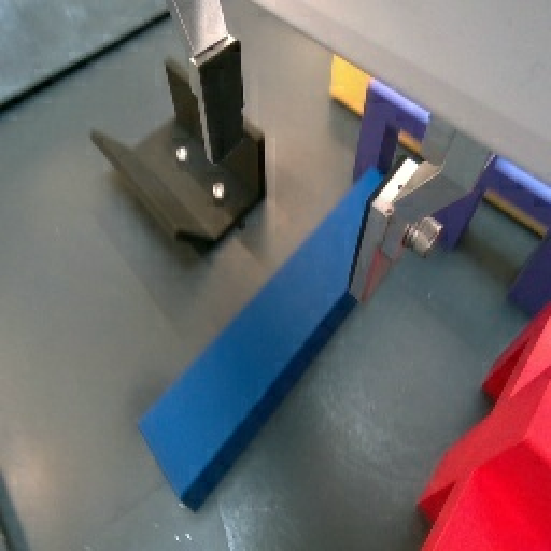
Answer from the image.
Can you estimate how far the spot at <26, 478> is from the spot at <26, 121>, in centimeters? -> Approx. 27.9 centimetres
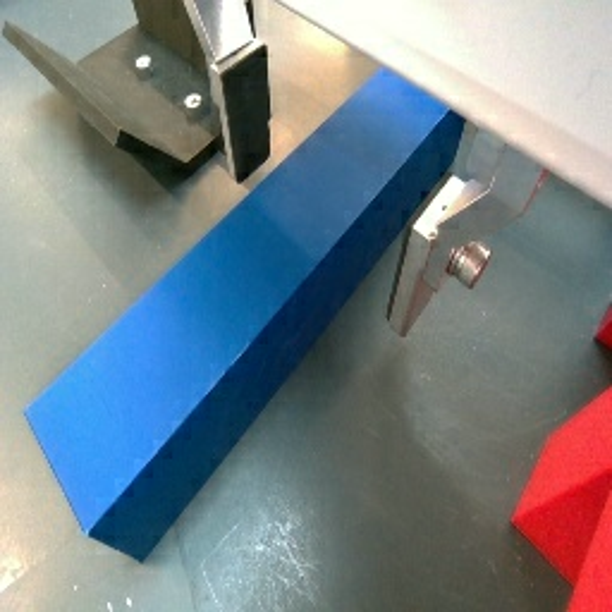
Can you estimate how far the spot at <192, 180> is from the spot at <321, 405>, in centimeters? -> Approx. 11.7 centimetres
